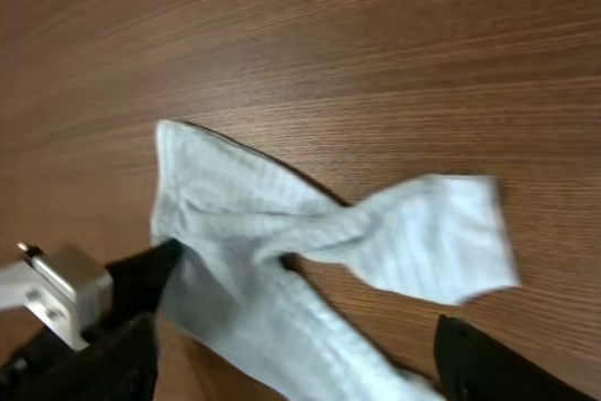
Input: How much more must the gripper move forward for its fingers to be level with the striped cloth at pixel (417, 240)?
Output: approx. 5 inches
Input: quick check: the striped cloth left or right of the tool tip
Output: right
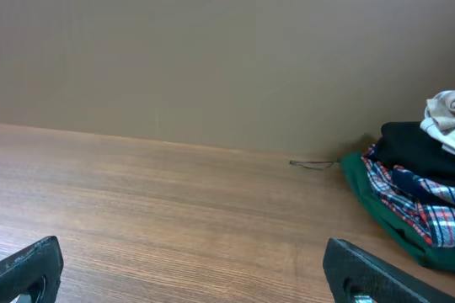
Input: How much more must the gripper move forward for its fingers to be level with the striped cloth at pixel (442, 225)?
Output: approx. 7 inches
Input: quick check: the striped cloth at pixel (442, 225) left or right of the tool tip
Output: right
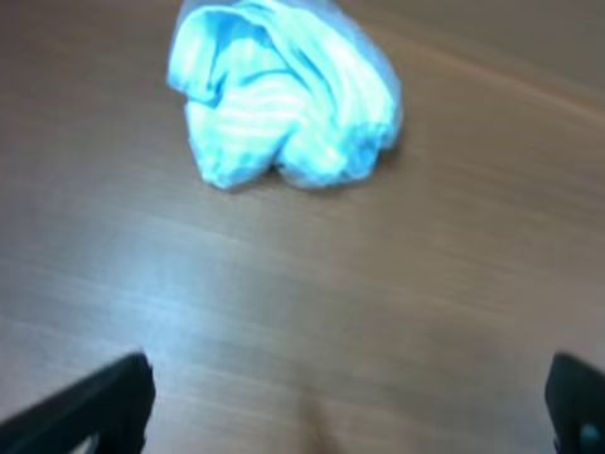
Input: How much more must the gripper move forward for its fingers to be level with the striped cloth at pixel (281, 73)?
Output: approx. 7 inches
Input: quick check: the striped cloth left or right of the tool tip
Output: left
